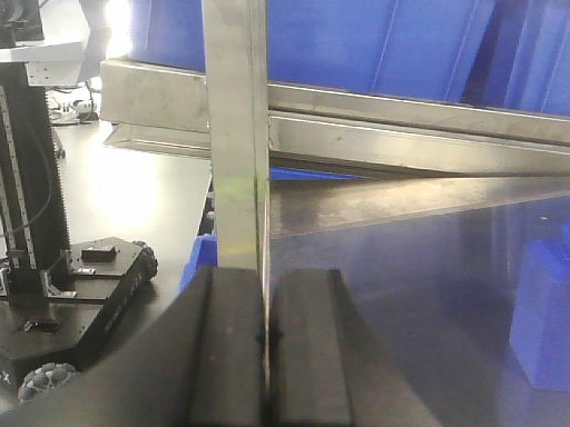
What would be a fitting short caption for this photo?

Gripper facing a metal frame

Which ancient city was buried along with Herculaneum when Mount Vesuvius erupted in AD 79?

Pompeii

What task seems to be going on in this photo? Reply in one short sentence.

A gripper seems to be moving around a metal-framed work area, but it isn't clearly holding anything.

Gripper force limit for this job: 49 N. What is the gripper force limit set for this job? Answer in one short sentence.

The gripper force limit is 49 N.

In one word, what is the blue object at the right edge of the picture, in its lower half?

Bin

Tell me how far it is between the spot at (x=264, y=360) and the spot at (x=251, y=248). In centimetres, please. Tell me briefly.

The distance is about 46.4 cm.

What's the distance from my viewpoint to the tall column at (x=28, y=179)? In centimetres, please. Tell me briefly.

It's roughly 133.7 cm from the lens.

